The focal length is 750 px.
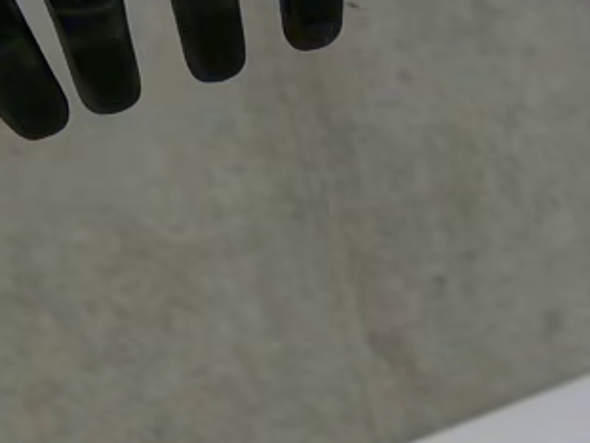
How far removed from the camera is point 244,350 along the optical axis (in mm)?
691

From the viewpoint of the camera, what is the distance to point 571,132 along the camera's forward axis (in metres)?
0.76

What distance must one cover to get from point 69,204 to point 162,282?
0.337ft

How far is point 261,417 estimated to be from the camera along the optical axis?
69.8 centimetres

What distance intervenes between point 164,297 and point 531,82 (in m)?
0.41

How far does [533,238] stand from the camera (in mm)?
759

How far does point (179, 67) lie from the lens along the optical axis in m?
0.67

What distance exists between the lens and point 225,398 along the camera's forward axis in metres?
0.69

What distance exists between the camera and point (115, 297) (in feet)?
2.17

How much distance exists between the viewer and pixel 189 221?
26.61 inches

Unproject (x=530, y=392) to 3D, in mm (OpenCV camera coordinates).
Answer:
(249, 181, 764)

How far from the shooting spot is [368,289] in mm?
718

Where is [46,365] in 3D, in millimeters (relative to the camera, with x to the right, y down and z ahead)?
(-216, 127, 650)

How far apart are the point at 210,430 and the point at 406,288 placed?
233 millimetres

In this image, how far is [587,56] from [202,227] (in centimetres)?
42.3

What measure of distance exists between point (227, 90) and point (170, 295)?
18.9 centimetres

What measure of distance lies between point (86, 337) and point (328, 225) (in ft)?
0.79

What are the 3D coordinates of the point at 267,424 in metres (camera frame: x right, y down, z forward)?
(-0.026, 0.195, 0.700)
